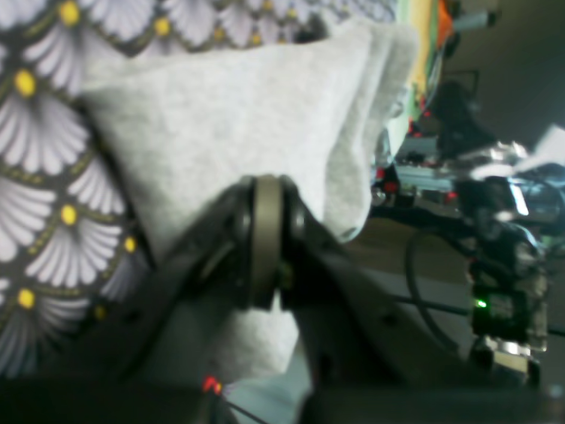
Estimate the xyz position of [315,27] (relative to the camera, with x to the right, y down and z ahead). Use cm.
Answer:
(2.7, -15.3, 27.4)

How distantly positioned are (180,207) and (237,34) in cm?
10.6

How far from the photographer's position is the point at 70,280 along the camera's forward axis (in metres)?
0.102

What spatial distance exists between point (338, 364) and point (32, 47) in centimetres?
11.7

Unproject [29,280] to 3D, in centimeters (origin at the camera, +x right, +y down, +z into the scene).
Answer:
(-7.5, 2.0, 9.0)

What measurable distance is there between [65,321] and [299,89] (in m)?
0.152

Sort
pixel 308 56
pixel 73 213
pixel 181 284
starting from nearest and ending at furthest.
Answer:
pixel 181 284 → pixel 73 213 → pixel 308 56

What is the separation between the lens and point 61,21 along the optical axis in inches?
3.69

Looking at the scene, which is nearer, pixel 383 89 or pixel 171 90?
pixel 171 90

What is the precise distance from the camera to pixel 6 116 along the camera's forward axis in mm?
83

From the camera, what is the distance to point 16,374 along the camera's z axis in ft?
0.292

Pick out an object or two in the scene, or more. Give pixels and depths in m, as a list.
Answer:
- grey fabric (241, 117): 0.154 m

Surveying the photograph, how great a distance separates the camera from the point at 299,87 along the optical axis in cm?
17.9

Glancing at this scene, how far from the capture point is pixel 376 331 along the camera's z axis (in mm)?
63

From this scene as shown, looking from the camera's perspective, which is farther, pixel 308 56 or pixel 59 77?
pixel 308 56

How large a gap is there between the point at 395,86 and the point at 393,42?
3.0 cm

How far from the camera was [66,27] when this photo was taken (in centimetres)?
9.5

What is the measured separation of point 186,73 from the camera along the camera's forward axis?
123mm
